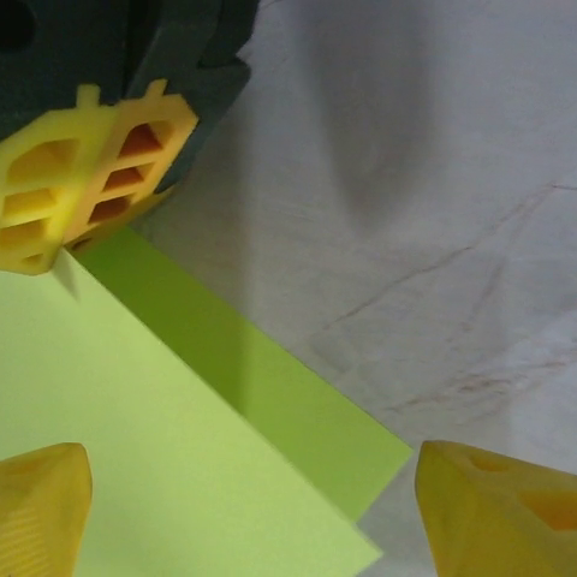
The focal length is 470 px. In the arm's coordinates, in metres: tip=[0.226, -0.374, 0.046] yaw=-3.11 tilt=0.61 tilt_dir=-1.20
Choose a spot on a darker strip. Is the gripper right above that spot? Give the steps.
Darker strip: pixel (278, 391)
Spot straight below the gripper: (268, 450)
Error right in the image ≈ 0.001 m
Error up in the image ≈ 0.012 m
Image right, in the arm's axes = (cos(yaw), sin(yaw)) = (cos(-3.11), sin(-3.11)) = (-1.000, -0.032)
Image up, in the arm's axes = (-sin(yaw), cos(yaw)) = (0.032, -1.000)
Move = error right × image right + error up × image up = 0.001 × (-1.000, -0.032) + 0.012 × (0.032, -1.000) = (-0.001, -0.012) m
Target = tip + move = (0.226, -0.374) + (-0.001, -0.012) = (0.225, -0.386) m
Distance to move = √((-0.001)² + (-0.012)²) = 0.012 m
Lined up (within 0.02 m)? 0.012 < 0.02, so yes
